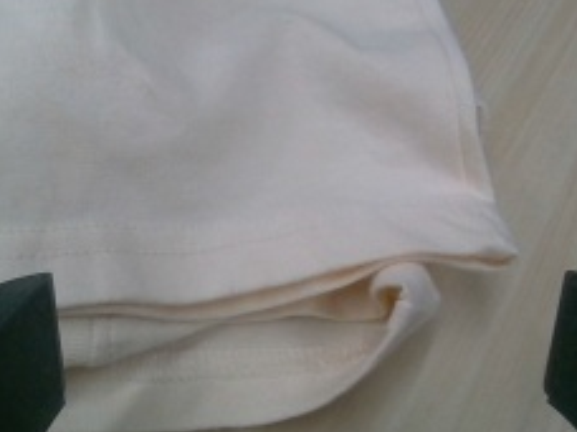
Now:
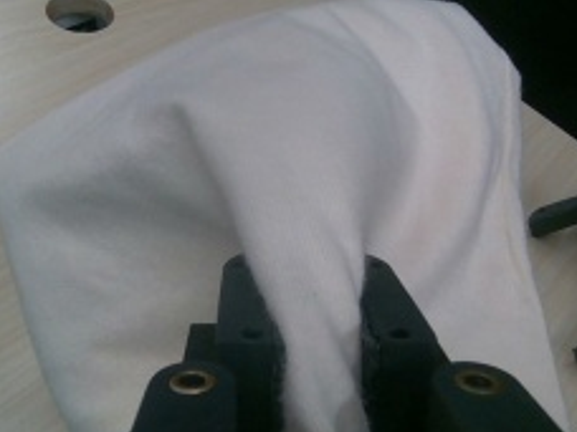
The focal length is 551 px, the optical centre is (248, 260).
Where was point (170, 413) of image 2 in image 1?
on the gripper
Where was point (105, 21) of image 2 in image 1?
out of view
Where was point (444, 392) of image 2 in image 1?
on the gripper
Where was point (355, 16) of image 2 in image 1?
out of view
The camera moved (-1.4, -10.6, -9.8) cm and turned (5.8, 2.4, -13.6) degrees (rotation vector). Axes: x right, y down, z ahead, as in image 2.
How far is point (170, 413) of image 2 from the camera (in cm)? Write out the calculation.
Same point in image 1: it moves with the camera, so can't triangulate
Depth by eye ≈ 6.6 cm
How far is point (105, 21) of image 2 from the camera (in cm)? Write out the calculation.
Same point in image 1: out of view, so can't triangulate
Depth by eye ≈ 41.9 cm
